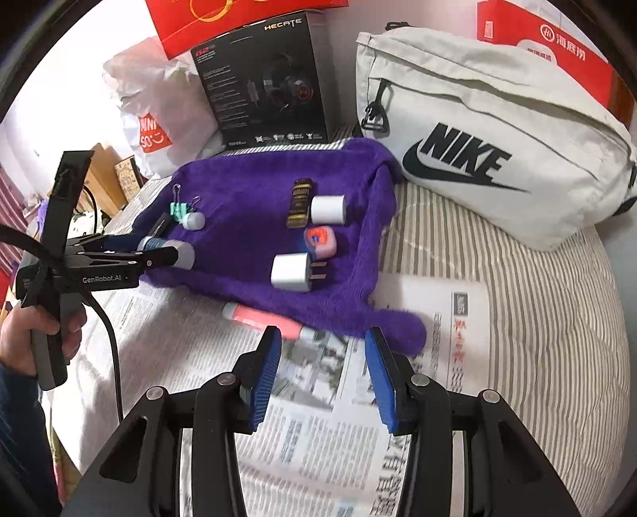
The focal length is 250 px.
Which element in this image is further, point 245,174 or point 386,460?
point 245,174

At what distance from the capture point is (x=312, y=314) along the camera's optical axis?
17.7 centimetres

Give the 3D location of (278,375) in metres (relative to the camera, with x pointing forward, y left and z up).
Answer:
(0.180, 0.036, -0.083)

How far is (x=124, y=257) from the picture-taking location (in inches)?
6.14

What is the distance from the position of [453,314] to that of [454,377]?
0.052m

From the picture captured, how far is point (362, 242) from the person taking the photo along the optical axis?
0.202 meters

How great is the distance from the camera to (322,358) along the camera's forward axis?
0.184m

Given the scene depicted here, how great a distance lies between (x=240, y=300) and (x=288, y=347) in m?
0.057

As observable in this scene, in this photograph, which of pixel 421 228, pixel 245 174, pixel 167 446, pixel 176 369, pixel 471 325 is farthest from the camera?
pixel 245 174

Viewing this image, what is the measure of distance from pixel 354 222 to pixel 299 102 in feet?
0.761

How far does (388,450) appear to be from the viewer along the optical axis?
0.436 ft

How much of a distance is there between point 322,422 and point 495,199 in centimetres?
25.9

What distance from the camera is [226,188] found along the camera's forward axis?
33.2cm

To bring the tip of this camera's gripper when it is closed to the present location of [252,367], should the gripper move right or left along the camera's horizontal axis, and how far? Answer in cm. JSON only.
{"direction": "left", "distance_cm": 2.7}

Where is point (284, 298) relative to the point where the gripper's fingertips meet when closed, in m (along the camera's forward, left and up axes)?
(0.047, 0.030, 0.017)

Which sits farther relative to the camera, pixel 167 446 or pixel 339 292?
pixel 339 292

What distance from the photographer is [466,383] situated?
14.8 centimetres

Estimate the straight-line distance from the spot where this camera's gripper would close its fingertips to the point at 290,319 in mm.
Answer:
71

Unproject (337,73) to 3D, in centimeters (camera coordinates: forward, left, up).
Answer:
(32.9, -2.4, 34.6)

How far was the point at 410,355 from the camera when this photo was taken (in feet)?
0.554

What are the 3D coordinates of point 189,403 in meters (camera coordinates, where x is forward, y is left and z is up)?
(0.064, 0.044, -0.044)

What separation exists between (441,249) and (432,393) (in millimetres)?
183

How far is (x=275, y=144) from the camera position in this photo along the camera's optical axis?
39.6 centimetres

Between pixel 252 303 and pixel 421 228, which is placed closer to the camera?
pixel 252 303

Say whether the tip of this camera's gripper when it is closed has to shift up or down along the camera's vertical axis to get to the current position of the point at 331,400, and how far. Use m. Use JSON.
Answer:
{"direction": "down", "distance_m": 0.059}

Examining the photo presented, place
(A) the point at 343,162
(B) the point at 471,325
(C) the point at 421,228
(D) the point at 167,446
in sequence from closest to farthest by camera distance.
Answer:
1. (D) the point at 167,446
2. (B) the point at 471,325
3. (C) the point at 421,228
4. (A) the point at 343,162

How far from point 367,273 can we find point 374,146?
173 mm
